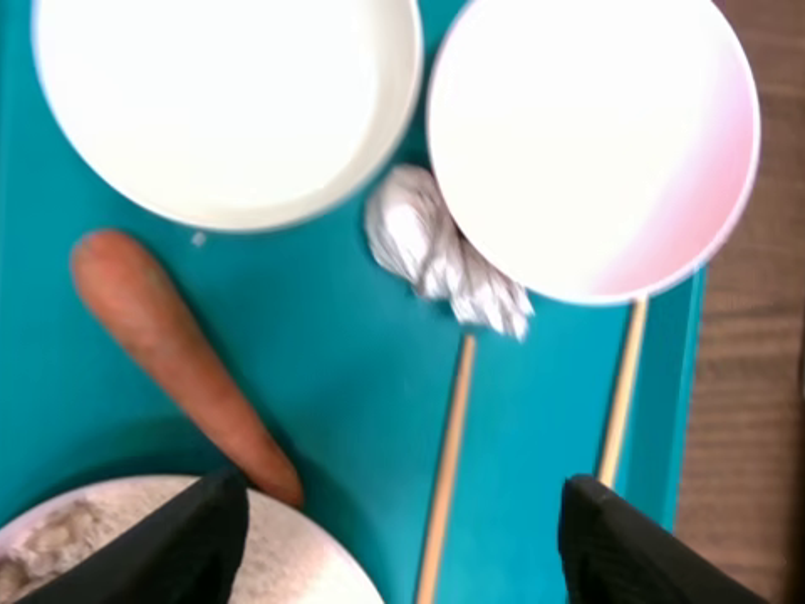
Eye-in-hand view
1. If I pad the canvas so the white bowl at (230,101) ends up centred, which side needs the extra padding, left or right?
Left.
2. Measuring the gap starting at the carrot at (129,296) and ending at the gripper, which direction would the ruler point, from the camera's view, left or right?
Right.
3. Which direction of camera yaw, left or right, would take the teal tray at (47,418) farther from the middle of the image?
Right.
